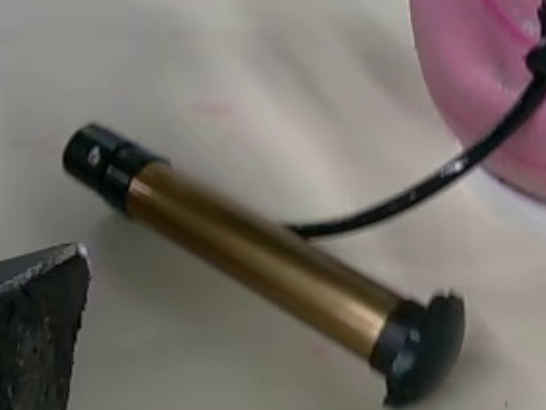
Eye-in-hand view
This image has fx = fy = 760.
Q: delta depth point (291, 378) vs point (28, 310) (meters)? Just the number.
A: 0.195
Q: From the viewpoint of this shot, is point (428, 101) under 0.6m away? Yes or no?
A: yes
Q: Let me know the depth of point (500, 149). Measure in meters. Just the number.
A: 0.302
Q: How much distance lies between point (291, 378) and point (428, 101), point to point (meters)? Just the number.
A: 0.207
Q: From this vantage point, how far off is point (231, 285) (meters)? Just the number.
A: 0.309
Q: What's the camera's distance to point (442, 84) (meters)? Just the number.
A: 0.327
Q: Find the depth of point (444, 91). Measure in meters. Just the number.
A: 0.327
